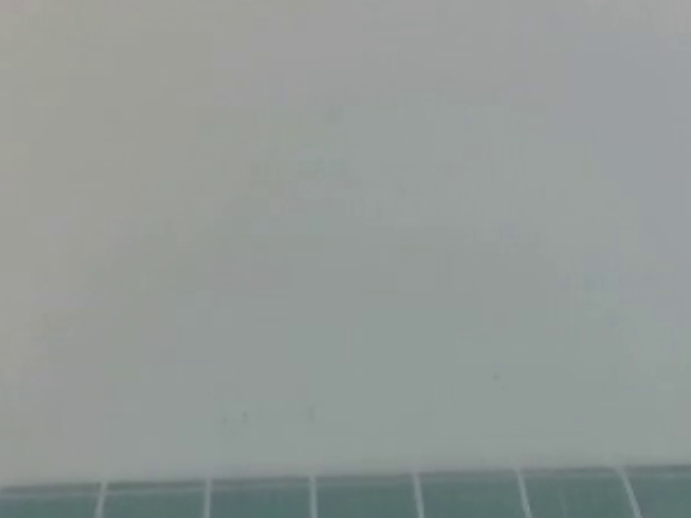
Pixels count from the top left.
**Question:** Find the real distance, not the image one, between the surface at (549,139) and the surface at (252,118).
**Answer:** As the crow flies, the surface at (549,139) to the surface at (252,118) is 5.2 inches.

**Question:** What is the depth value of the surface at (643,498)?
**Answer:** The estimated depth of the surface at (643,498) from the camera is 26.7 inches.

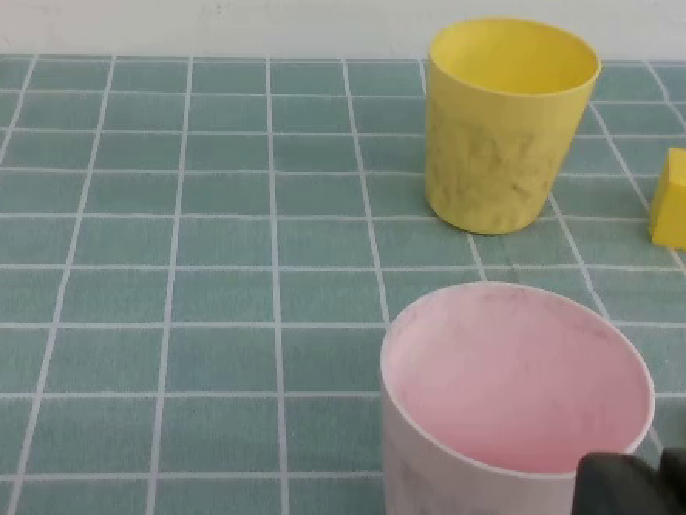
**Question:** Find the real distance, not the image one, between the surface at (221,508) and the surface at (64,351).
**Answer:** As the crow flies, the surface at (221,508) to the surface at (64,351) is 4.3 inches.

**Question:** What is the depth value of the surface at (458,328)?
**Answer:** The estimated depth of the surface at (458,328) from the camera is 12.8 inches.

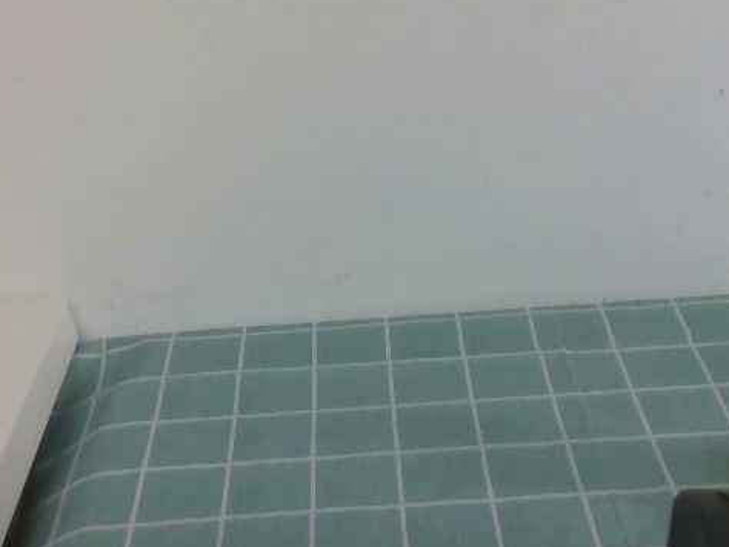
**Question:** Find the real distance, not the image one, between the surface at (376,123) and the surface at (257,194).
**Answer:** As the crow flies, the surface at (376,123) to the surface at (257,194) is 3.7 inches.

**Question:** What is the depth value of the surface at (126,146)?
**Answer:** The estimated depth of the surface at (126,146) from the camera is 23.9 inches.

